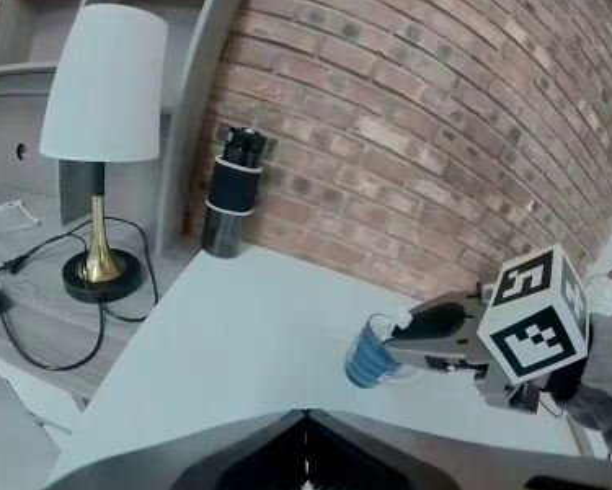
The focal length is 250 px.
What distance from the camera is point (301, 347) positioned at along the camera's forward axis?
0.353 metres

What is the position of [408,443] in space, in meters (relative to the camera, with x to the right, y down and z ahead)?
(0.033, 0.061, 0.059)

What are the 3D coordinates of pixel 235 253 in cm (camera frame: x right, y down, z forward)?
(-14.9, 1.7, 51.5)

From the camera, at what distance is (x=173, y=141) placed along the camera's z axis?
385 mm

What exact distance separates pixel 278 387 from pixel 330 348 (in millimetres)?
125

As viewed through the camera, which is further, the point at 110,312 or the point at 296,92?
the point at 296,92

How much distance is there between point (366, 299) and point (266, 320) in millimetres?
278

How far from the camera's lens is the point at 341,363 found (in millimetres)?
349

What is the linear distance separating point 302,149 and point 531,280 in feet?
1.553

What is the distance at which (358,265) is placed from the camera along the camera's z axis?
63.5 cm

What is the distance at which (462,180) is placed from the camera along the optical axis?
1.803 feet

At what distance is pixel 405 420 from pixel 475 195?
1.815ft

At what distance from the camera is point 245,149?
41.9 cm

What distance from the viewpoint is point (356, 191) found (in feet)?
1.848

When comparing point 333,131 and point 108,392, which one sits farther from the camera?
point 333,131

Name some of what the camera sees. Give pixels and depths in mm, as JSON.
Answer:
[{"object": "black bottle", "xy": [229, 191], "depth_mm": 434}, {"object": "white-shaded lamp", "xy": [103, 126], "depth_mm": 218}, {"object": "cup", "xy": [368, 355], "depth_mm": 287}]

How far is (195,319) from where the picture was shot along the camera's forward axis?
1.065ft

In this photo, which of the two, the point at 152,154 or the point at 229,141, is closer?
the point at 152,154
